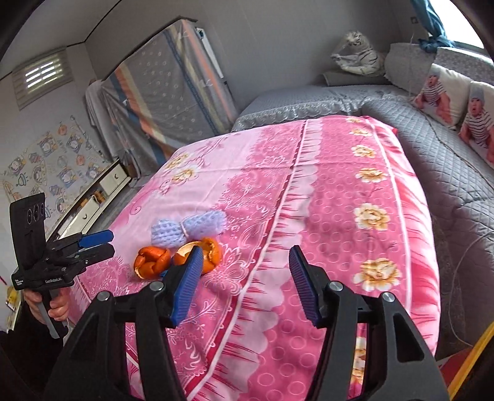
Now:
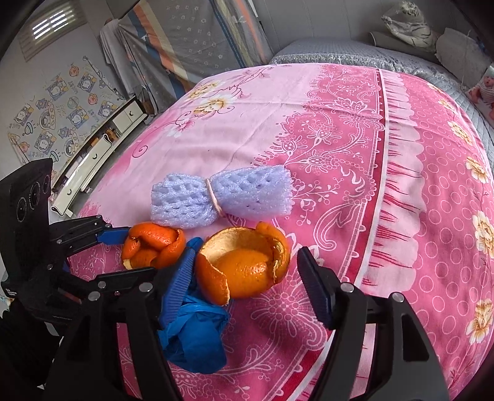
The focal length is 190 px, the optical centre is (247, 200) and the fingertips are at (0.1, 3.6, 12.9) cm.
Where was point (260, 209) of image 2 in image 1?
[207, 232]
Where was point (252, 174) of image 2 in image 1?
[204, 215]
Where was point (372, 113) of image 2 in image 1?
[286, 163]
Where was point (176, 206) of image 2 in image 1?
[165, 235]
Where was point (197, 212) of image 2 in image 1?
[176, 238]
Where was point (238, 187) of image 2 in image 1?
[196, 223]
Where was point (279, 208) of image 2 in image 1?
[217, 230]
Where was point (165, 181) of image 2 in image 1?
[158, 222]
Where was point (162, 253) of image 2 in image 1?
[157, 262]
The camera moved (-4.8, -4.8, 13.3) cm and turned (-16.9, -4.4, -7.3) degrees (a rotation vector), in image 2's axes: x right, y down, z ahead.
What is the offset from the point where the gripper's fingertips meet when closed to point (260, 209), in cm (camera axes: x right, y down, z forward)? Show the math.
In image 1: (207, 232)
Lens distortion: small
Without the rotation = (207, 232) rotated by (16.9, 4.4, 7.3) degrees = (222, 171)
Shift in x = 222 - 260 = -38 px
Pixels from centre = 222 - 247 = -25 px
Depth = (focal length * move right - pixels from centre * move ahead) / shift = (190 * (-4.8) - (-25) * 13.3) / (-38) = (-912 - (-332.5)) / (-38) = -579.5 / (-38) = 15.2 cm
Right of the camera = (x - centre x) * depth / focal length = (260 - 247) * 15.2 / 190 = 1.0 cm
Down from the camera = (y - centre y) * depth / focal length = (209 - 200) * 15.2 / 190 = 0.7 cm
From the fingertips = (right, down, depth) - fingertips = (1.0, 0.7, 15.2) - (0.1, 3.6, 12.9) = (0.9, -2.9, 2.3) cm
Between the fingers? no
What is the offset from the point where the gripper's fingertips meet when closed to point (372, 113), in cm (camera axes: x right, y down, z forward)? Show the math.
In image 1: (286, 163)
Lens distortion: too large to triangulate
Estimated depth: about 19.7 cm
Right of the camera: about 17.2 cm
Down from the camera: about -12.0 cm
From the fingertips = (right, down, depth) - fingertips = (17.2, -12.0, 19.7) - (0.1, 3.6, 12.9) = (17.1, -15.6, 6.8) cm
Between the fingers? no
